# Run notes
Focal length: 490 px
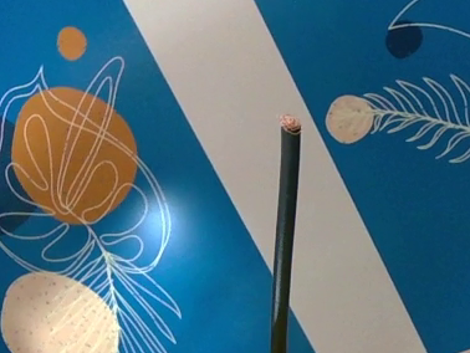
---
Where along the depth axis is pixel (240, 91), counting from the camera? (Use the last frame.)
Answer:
53.2 centimeters.
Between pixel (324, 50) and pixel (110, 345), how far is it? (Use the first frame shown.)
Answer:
45.7 centimeters.
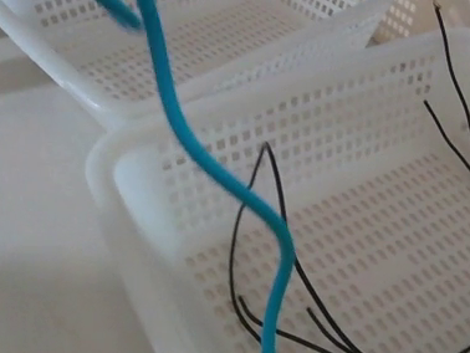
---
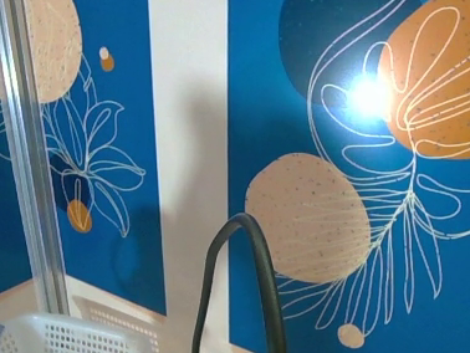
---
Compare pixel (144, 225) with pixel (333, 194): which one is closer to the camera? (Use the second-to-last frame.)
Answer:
Pixel (144, 225).
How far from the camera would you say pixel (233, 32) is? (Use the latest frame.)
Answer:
58.5 centimeters.
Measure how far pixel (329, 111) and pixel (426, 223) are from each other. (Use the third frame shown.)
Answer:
16.0 centimeters.
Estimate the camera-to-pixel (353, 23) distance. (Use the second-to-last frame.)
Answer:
42.9 centimeters.
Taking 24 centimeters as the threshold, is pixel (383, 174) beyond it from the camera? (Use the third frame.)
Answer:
Yes.
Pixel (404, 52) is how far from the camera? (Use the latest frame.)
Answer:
47.5 centimeters.
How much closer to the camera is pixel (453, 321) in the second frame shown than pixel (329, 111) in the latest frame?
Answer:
20.7 centimeters.
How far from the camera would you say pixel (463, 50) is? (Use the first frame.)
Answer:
47.4 centimeters.
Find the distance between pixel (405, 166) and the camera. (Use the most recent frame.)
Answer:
50.2 centimeters.
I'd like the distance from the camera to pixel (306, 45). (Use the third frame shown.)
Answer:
53.4 centimeters.
